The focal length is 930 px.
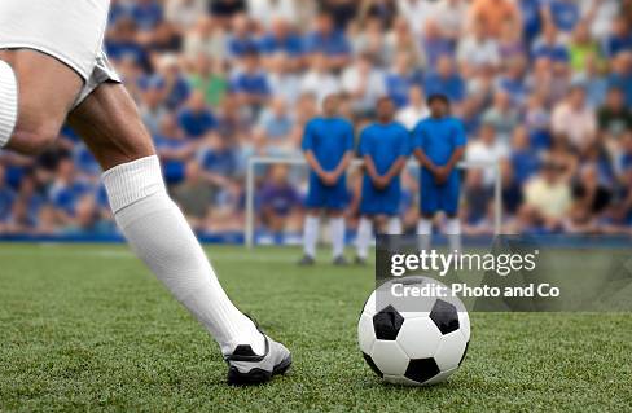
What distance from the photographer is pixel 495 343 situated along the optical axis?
353 cm

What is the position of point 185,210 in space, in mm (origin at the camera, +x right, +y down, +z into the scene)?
(-1567, 47, 11219)

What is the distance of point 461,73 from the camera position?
39.5 feet

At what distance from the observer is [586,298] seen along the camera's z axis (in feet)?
17.3

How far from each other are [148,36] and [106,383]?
1070 cm

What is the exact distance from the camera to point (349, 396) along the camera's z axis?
250cm

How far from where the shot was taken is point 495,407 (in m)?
2.38

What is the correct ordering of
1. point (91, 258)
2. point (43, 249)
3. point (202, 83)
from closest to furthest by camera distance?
point (91, 258) < point (43, 249) < point (202, 83)

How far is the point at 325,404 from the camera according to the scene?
2.40m

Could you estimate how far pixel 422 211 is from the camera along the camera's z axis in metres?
9.08

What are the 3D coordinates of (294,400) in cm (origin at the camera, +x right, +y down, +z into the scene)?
(-6, 51, 244)

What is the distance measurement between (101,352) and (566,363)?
1565mm

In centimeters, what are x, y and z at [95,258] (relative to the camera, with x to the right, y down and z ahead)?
(-206, 48, 871)

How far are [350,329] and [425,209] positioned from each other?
529 cm

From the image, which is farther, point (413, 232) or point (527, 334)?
point (413, 232)

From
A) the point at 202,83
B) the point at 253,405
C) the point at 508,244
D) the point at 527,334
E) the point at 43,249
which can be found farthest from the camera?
the point at 202,83

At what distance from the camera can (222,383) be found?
8.72 feet

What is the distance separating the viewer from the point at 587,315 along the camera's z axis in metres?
4.62

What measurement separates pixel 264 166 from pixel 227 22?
2767mm

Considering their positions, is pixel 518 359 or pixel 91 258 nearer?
pixel 518 359

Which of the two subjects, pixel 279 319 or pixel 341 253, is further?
pixel 341 253

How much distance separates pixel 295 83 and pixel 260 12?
1.40 metres

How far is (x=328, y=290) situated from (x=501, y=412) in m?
3.40
